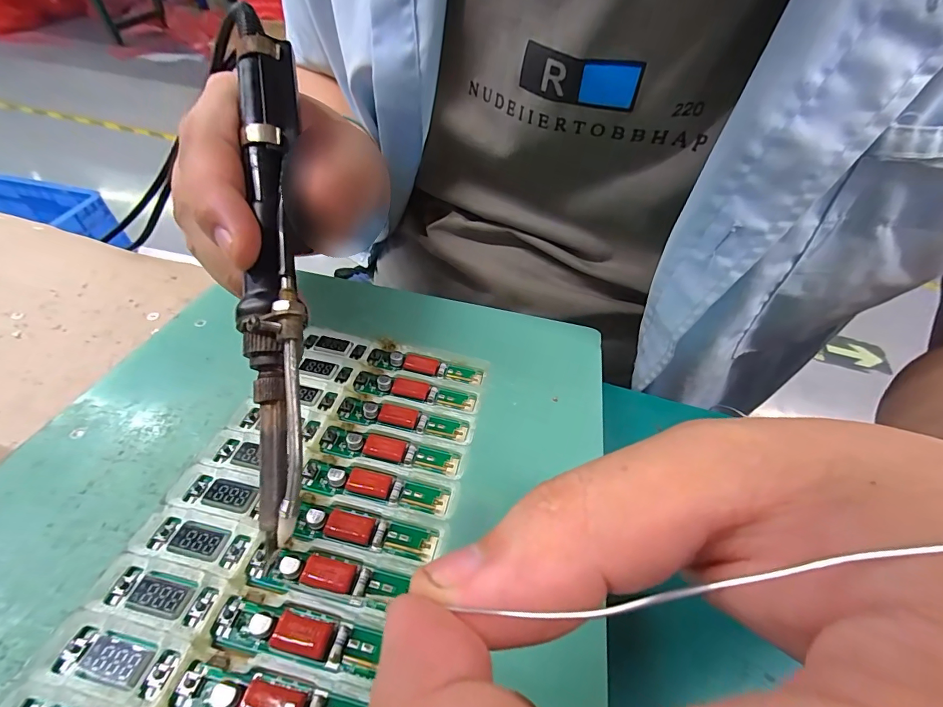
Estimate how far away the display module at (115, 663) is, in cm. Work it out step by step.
Edge pixels: (63, 647), (170, 678)
Actual span: about 3.0 cm
Apparent span = sqrt((170 - 63)^2 + (678 - 647)^2) = 111 px
Focal length: about 420 px
Depth = focal length * actual span / apparent span = 420 * 3.0 / 111 = 11.4 cm
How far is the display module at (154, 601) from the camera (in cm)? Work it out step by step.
Edge pixels: (112, 583), (211, 609)
Actual span: about 3.1 cm
Apparent span = sqrt((211 - 112)^2 + (609 - 583)^2) = 102 px
Depth = focal length * actual span / apparent span = 420 * 3.1 / 102 = 12.8 cm
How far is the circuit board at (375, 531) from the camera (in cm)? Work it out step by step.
Edge pixels: (298, 517), (438, 545)
Actual span: about 5.1 cm
Apparent span = sqrt((438 - 298)^2 + (545 - 517)^2) = 143 px
Depth = focal length * actual span / apparent span = 420 * 5.1 / 143 = 15.0 cm
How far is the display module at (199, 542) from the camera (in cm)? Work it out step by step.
Edge pixels: (155, 530), (246, 553)
Actual span: about 3.1 cm
Apparent span = sqrt((246 - 155)^2 + (553 - 530)^2) = 94 px
Depth = focal length * actual span / apparent span = 420 * 3.1 / 94 = 13.9 cm
